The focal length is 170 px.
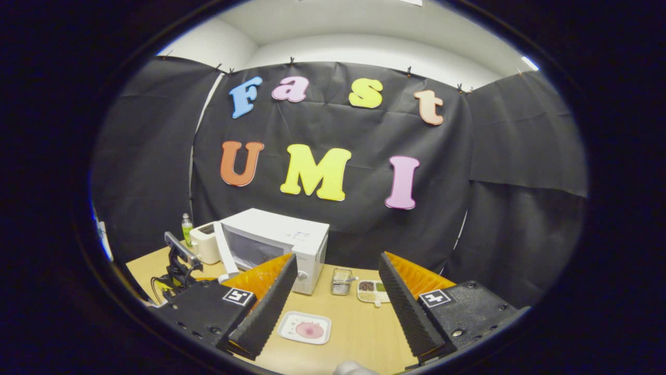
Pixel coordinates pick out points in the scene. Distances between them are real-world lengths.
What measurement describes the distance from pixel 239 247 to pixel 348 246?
59.0 cm

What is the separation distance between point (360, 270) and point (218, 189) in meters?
1.04

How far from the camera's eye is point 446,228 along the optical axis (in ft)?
2.71

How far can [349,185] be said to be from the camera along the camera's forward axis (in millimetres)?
905

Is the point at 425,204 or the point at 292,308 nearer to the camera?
the point at 292,308

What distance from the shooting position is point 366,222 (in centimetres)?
89.4

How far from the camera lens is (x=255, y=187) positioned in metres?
0.91

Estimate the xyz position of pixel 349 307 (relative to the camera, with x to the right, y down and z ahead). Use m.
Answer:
(0.051, 0.480, 0.472)

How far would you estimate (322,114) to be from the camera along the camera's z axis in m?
0.89

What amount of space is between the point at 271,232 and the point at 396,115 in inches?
37.32

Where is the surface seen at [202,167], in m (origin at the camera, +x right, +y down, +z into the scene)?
(-0.968, -0.204, 0.909)

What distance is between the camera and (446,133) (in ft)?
2.58

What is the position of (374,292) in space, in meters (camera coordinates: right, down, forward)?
(0.161, 0.464, 0.552)

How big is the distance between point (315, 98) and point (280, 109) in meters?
0.23

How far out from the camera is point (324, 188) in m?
0.92

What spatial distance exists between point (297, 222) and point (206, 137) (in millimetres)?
1001

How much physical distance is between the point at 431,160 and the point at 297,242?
32.89 inches

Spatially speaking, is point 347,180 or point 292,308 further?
point 347,180

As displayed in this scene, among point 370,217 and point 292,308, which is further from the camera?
point 370,217

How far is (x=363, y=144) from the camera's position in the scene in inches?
35.02

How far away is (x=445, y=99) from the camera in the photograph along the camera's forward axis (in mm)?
767
